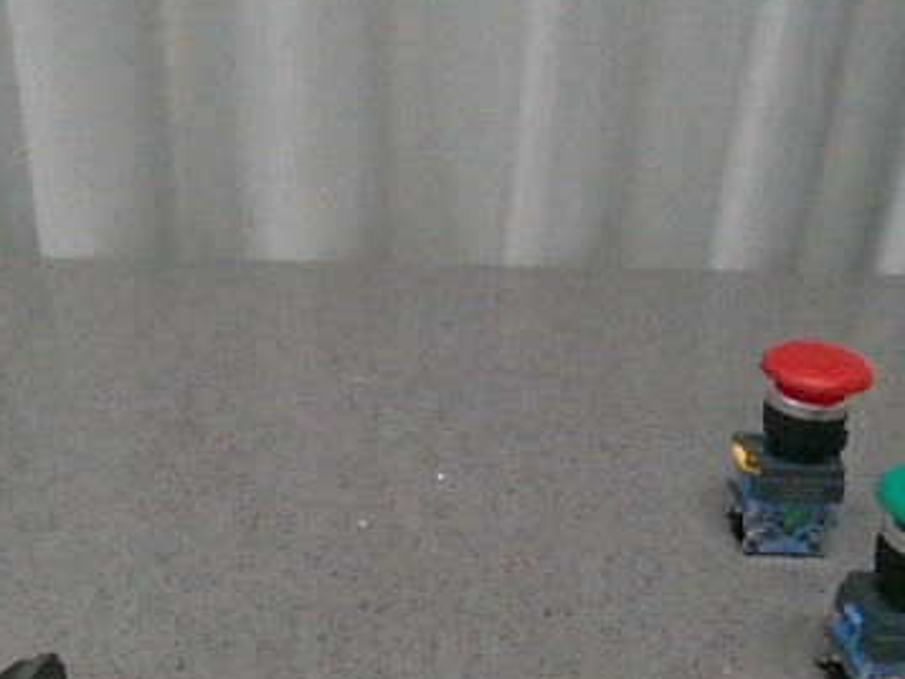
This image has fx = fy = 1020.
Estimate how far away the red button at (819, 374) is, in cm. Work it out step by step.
Real size ≈ 3.4 cm
Opposite edges: (769, 374), (870, 374)
Apparent size = 870 - 769 = 101 px
Distance = focal length * real size / apparent size = 1020 * 3.4 / 101 = 34.3 cm
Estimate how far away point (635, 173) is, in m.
0.667
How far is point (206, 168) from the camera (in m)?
0.670
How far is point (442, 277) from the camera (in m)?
0.667
